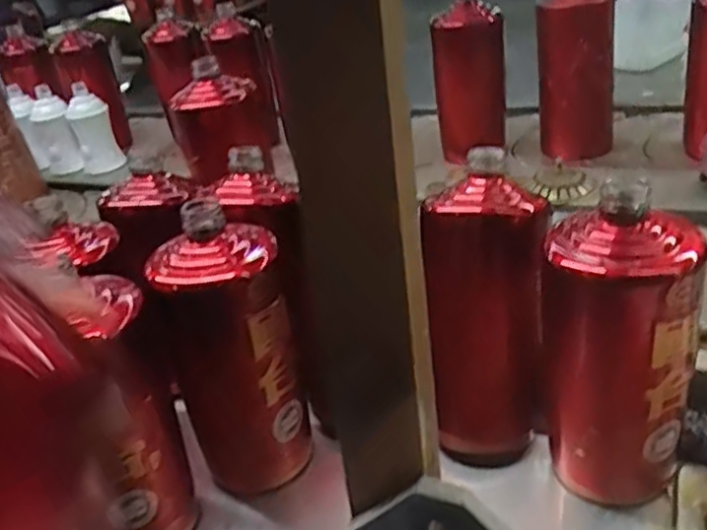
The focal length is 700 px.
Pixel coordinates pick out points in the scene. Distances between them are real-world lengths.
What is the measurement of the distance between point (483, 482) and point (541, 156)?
0.479m

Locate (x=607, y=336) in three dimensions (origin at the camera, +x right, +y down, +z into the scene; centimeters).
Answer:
(13.9, 3.9, 38.3)

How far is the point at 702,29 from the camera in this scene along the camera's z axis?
26.29 inches

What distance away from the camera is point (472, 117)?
31.42 inches

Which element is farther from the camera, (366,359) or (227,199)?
(227,199)

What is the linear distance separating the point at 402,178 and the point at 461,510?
142mm

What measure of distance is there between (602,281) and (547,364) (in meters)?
0.086

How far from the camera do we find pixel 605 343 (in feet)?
1.267

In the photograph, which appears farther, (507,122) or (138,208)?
(507,122)

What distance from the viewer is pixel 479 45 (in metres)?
0.751

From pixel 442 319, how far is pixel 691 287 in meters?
0.171

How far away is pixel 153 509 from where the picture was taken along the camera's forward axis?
417 millimetres

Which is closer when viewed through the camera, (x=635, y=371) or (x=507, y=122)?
(x=635, y=371)

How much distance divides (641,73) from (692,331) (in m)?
0.757

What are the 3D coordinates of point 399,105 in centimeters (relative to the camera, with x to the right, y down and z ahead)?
(1.5, -5.3, 23.3)

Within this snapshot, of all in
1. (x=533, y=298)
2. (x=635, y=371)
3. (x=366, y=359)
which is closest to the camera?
(x=366, y=359)

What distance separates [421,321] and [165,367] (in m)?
0.273

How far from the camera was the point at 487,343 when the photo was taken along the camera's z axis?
0.466 meters

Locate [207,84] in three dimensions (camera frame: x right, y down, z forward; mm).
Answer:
(-134, -166, 643)

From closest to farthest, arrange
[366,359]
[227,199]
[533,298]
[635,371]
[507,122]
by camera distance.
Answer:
[366,359], [635,371], [533,298], [227,199], [507,122]

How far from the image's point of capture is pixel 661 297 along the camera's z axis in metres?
0.352

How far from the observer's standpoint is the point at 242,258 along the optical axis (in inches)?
16.63

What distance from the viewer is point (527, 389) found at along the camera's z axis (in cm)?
45.5
